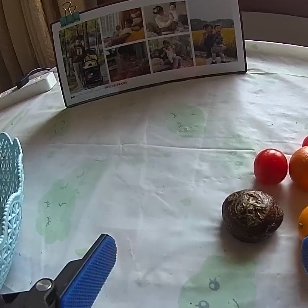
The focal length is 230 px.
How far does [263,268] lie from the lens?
0.390 feet

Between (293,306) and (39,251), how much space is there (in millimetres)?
195

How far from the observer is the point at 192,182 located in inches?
7.35

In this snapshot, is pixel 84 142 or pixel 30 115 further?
pixel 30 115

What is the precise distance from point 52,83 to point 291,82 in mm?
464

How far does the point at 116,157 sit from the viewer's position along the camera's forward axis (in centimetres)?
23.2

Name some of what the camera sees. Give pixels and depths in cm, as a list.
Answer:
- dark wrinkled fruit (252,220): 12.6 cm
- round table (172,159): 21.2 cm
- clipped photo board (150,47): 31.9 cm

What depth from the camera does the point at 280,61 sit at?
0.34 m

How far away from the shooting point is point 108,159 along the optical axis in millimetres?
233

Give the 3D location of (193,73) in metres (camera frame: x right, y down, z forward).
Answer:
(0.056, -0.123, 0.333)

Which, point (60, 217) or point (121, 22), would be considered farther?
point (121, 22)

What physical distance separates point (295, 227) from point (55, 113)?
0.36 meters

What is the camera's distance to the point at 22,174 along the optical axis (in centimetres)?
16.2

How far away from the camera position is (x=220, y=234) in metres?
0.15

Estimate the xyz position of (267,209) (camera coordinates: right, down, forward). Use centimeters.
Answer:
(7.0, 3.5, 12.8)

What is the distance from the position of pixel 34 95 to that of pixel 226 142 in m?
0.43

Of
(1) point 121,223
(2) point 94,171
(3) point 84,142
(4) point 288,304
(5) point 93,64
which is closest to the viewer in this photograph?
(4) point 288,304

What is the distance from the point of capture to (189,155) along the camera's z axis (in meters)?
0.21
